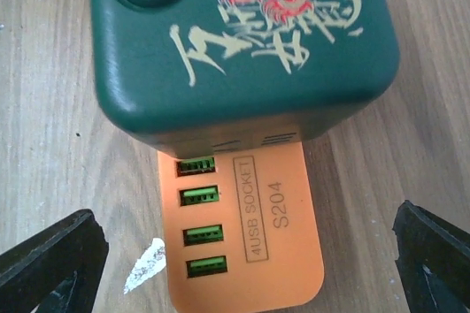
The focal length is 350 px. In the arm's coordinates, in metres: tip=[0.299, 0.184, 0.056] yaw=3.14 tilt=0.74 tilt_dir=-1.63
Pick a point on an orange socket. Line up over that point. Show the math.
Orange socket: at (243, 251)
Spot straight below the gripper: (248, 225)
Error right in the picture ≈ -0.002 m
Error up in the picture ≈ -0.008 m
Picture right, in the arm's axes = (cos(yaw), sin(yaw)) = (cos(3.14), sin(3.14)) = (-1.000, 0.002)
Picture up, in the arm's axes = (-sin(yaw), cos(yaw)) = (-0.002, -1.000)
Move = error right × picture right + error up × picture up = -0.002 × (-1.000, 0.002) + (-0.008) × (-0.002, -1.000) = (0.002, 0.008) m
Goal = tip + move = (0.299, 0.184) + (0.002, 0.008) = (0.301, 0.192) m
Length of the move = √(0.002² + 0.008²) = 0.008 m
Already lined up (within 0.02 m)? 0.008 < 0.02, so yes
